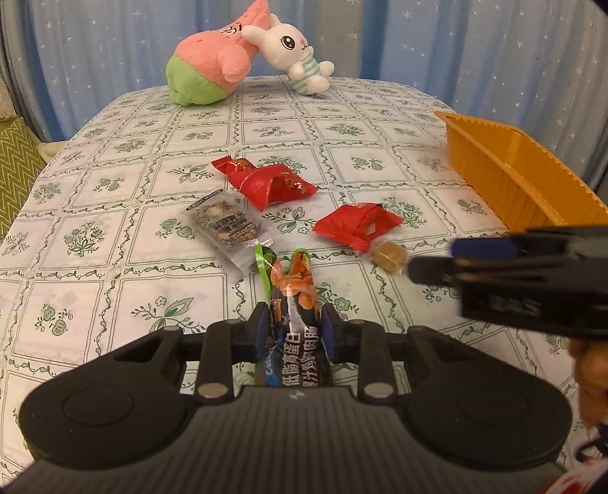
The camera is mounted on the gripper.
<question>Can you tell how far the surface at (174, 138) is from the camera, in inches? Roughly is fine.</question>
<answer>About 13 inches.</answer>
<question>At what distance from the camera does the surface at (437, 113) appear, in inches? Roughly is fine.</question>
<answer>Around 12 inches.</answer>
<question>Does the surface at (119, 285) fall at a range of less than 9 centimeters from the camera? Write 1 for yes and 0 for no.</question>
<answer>0</answer>
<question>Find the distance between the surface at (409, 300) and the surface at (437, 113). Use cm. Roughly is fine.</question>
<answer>The distance is about 26 centimeters.</answer>
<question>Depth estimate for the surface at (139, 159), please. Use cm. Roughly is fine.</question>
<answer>I'd say 30 centimeters.</answer>
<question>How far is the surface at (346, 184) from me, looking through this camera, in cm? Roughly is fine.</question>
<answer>Close to 28 centimeters.</answer>
